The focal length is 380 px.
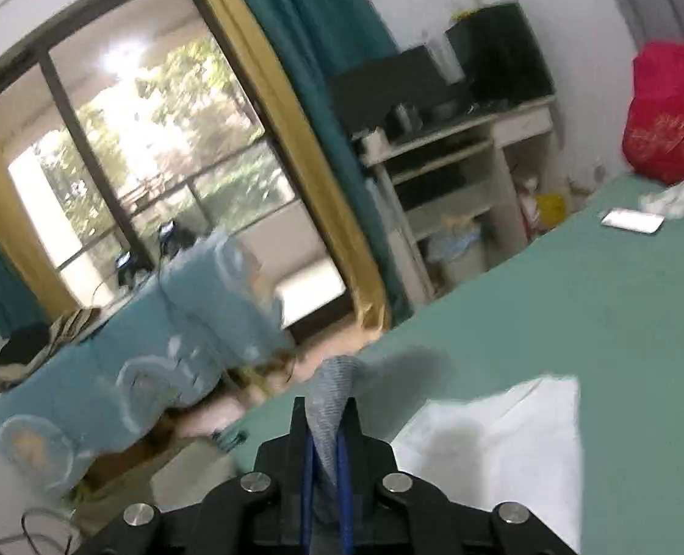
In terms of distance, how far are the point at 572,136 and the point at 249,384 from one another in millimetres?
1718

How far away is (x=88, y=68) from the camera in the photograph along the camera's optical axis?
1315 millimetres

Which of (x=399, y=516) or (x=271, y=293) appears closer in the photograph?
(x=399, y=516)

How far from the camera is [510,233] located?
158.3 centimetres

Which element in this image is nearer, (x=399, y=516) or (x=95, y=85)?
(x=399, y=516)

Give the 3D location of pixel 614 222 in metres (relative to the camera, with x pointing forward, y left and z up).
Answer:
(0.779, -0.696, 0.159)

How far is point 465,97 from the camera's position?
1.561 m

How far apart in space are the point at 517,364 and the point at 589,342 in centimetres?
13.0

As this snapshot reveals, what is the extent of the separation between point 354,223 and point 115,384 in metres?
1.062

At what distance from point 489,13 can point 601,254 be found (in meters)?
1.121

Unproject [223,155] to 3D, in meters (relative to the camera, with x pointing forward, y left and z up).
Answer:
(1.675, 0.549, 0.591)

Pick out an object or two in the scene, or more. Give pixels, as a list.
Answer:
- window (152, 155)

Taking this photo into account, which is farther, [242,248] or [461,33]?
[461,33]

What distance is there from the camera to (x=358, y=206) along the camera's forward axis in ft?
4.887

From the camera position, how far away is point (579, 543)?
253mm

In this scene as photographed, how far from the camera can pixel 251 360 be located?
1.101 meters

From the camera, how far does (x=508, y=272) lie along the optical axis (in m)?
0.821

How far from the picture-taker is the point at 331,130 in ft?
4.554
